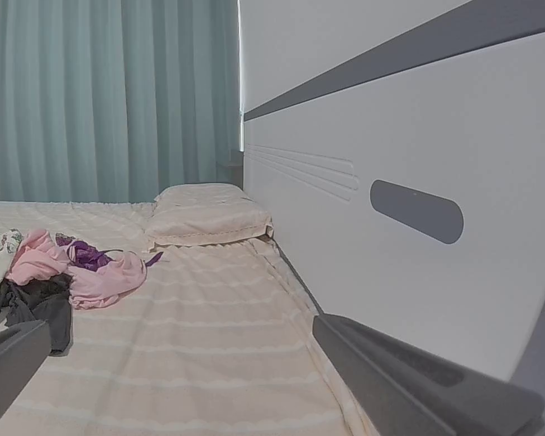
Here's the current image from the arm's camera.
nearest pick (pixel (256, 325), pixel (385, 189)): pixel (385, 189)
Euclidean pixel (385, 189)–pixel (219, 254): 23 inches
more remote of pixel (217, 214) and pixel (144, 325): pixel (217, 214)
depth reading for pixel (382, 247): 15 inches
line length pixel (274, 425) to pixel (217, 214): 27 inches
